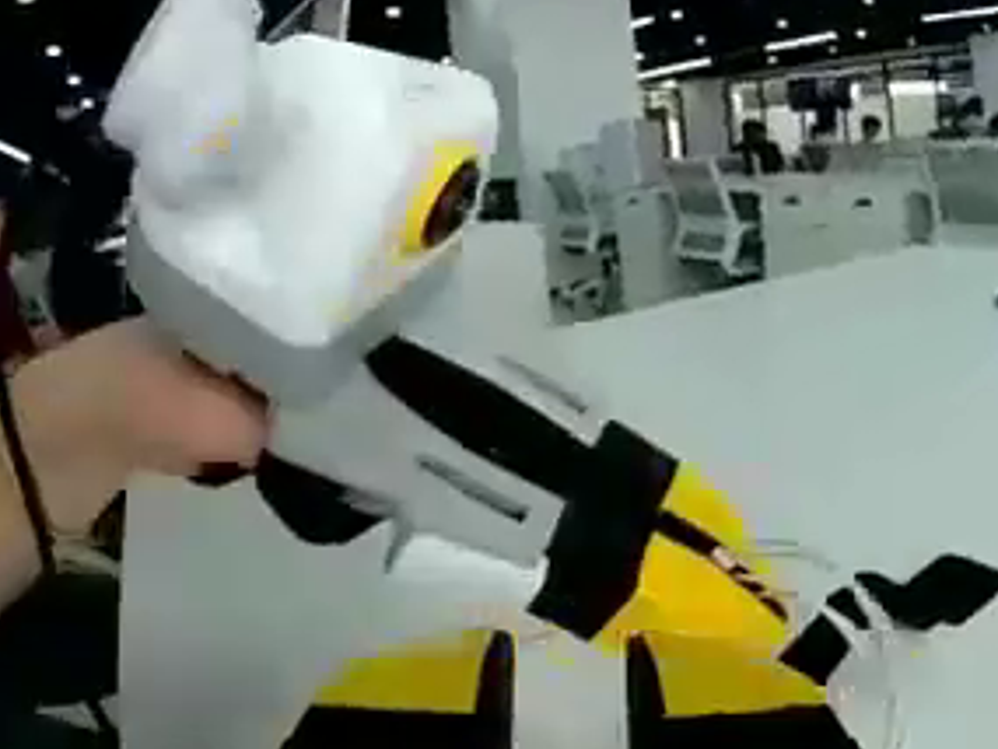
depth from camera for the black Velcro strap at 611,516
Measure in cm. 17.4 centimetres
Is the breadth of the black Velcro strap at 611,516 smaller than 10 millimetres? no
